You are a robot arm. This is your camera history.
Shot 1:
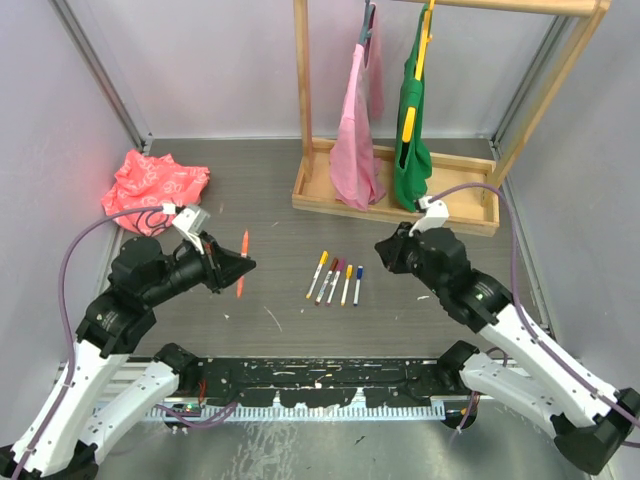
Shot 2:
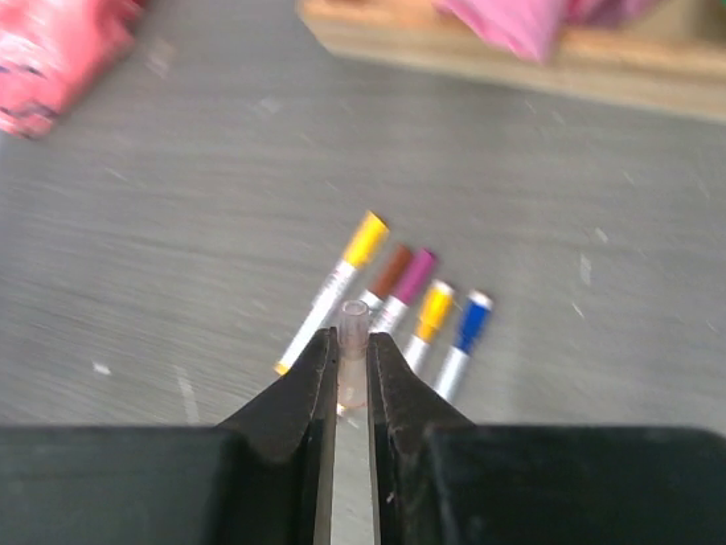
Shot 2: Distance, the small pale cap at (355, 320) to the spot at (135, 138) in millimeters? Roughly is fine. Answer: About 496 mm
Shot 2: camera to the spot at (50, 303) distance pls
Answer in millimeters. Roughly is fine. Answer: About 543 mm
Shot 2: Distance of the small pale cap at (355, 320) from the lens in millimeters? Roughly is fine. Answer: About 140 mm
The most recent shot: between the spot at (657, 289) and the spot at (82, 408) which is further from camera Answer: The spot at (82, 408)
